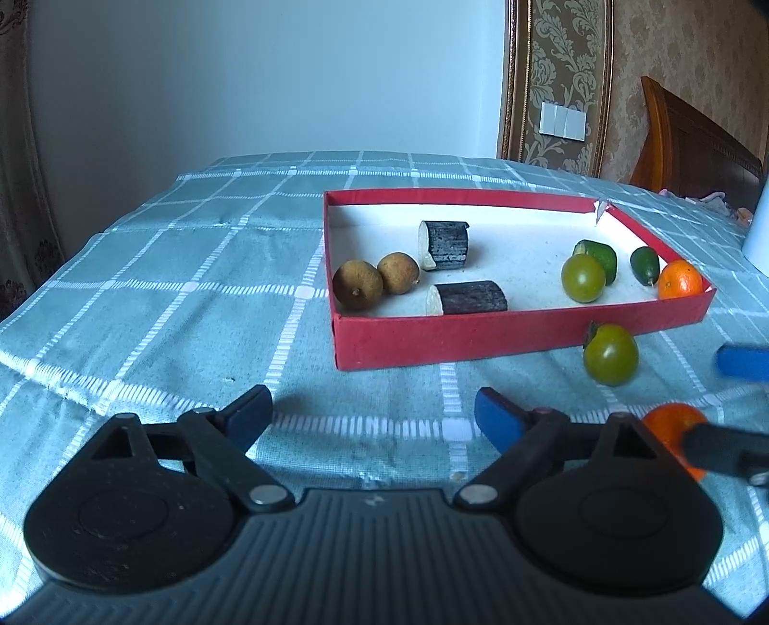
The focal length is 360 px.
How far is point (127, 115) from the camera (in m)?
0.597
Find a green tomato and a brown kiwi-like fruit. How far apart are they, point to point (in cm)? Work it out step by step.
Green tomato: at (583, 276), depth ≈ 21.0 cm
Brown kiwi-like fruit: at (356, 283), depth ≈ 19.7 cm
Offset in the image plane ≈ 14.9 cm
Depth offset = 21.0 − 19.7 = 1.3 cm
Distance = √(offset in the image plane² + depth offset²) = √(14.9² + 1.3²) = 15.0 cm
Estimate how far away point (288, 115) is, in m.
0.713
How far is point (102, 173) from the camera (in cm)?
64.7
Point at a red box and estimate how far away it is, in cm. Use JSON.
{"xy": [514, 226], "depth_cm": 32.4}
